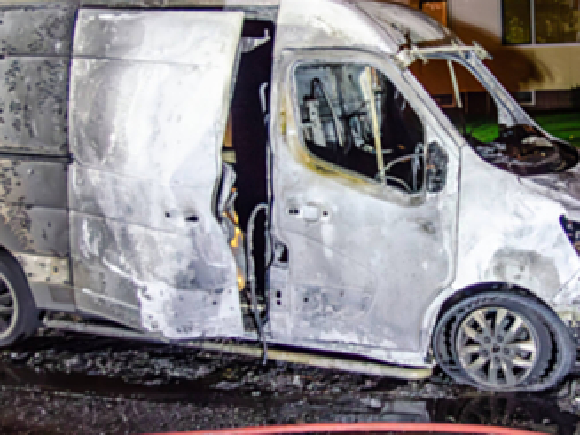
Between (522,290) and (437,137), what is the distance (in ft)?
3.53

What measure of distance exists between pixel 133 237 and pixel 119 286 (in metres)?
0.40

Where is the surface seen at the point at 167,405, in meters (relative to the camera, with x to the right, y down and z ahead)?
(-0.77, 1.20, 6.08)

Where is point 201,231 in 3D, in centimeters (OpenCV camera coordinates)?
(-58, 9, 620)

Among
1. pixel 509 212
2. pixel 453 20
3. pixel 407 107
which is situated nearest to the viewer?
pixel 509 212

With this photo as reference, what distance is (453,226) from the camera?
5.56 metres

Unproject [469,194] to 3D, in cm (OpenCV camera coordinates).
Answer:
(109, -14, 551)

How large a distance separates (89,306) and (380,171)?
97.7 inches

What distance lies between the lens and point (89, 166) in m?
6.64

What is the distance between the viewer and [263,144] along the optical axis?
6.78 meters

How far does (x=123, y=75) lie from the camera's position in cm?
641

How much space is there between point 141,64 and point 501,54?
65.9 ft

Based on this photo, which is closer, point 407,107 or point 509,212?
point 509,212

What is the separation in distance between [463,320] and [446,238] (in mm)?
546

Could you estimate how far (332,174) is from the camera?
5.84 m

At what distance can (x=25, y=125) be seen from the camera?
6.91 meters

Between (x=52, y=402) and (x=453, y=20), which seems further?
(x=453, y=20)

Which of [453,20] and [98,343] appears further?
[453,20]

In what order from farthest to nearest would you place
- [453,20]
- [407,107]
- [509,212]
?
[453,20] → [407,107] → [509,212]

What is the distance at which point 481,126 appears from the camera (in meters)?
6.03

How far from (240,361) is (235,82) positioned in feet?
6.65

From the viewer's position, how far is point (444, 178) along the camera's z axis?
5574 mm

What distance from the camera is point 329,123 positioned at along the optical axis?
629 centimetres
